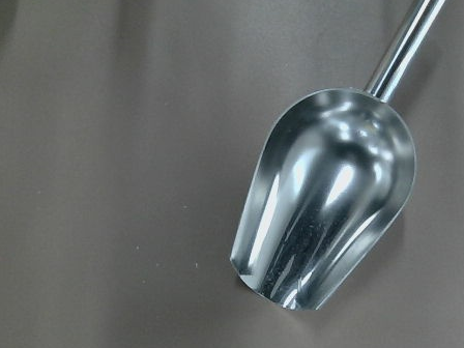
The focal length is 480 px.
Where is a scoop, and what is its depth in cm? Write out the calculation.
Location: (332, 181)
Edge pixels: (280, 117), (415, 171)
Apparent size = √((415 − 280)² + (171 − 117)²) = 145 px
Real size ≈ 9.0 cm
Depth = focal length × real size / apparent size = 480 × 9.0 / 145 = 29.8 cm
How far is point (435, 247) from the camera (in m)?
0.330
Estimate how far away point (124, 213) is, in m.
0.337
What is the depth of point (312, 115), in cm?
30.4
